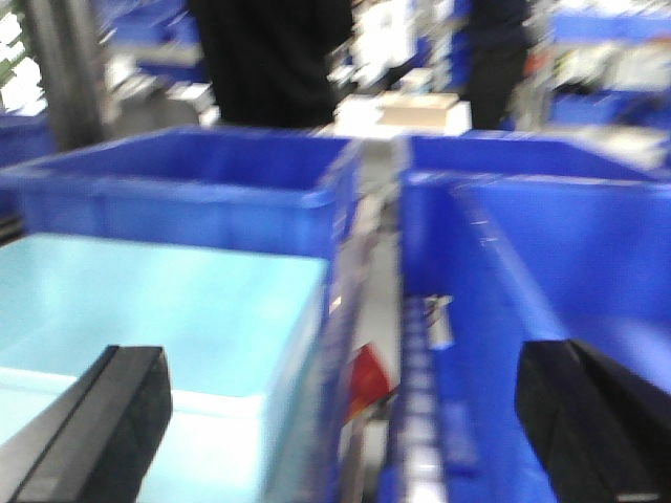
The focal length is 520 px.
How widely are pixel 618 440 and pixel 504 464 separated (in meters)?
0.317

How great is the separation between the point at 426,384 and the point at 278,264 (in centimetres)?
19.0

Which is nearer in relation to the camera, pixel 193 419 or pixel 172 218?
pixel 193 419

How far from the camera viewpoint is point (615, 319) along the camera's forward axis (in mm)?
646

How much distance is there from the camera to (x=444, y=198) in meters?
0.664

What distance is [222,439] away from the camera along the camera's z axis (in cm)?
32.3

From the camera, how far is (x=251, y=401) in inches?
12.48

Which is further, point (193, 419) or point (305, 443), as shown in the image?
point (305, 443)

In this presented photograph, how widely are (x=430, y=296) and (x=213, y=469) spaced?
0.441m

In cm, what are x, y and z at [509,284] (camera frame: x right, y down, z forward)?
(12.4, 3.6, 37.1)

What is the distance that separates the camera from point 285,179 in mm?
962

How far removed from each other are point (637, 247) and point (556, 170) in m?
0.382

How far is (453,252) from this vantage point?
64.7 centimetres

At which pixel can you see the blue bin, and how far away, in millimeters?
(158, 326), 462 millimeters

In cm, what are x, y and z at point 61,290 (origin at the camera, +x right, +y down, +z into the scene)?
(-25.8, 5.3, 49.3)

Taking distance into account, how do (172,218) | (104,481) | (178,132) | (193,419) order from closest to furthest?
1. (104,481)
2. (193,419)
3. (172,218)
4. (178,132)

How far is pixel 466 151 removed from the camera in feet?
3.223

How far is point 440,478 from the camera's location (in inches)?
15.94
